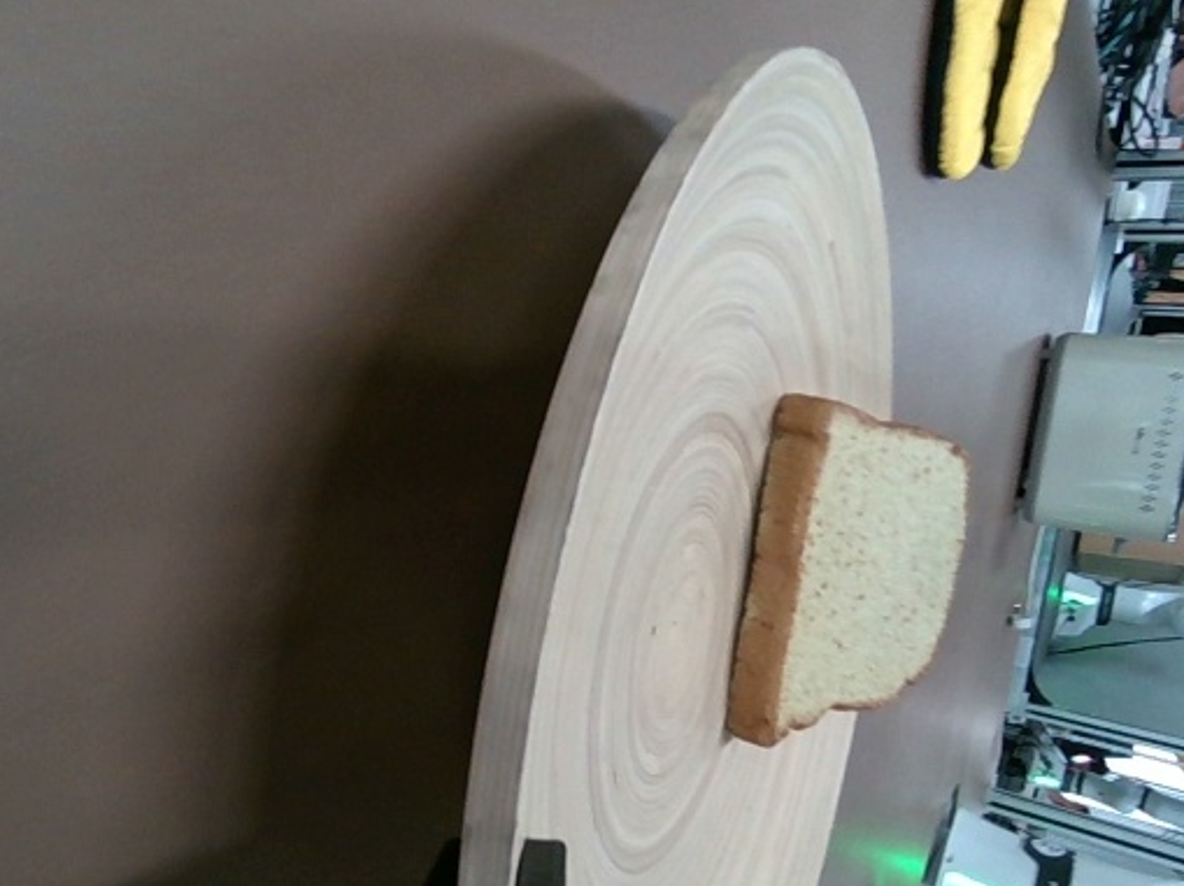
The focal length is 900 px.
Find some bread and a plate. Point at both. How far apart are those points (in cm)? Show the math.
Bread: pixel (859, 568), depth ≈ 29.6 cm
Plate: pixel (640, 612), depth ≈ 22.0 cm
Difference across the image ≈ 8.0 cm
Depth difference = 29.6 − 22.0 = 7.6 cm
Total distance = √(difference across the image² + depth difference²) = √(8.0² + 7.6²) = 11.0 cm
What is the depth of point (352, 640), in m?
0.172
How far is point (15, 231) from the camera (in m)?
0.109
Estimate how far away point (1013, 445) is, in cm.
102.3
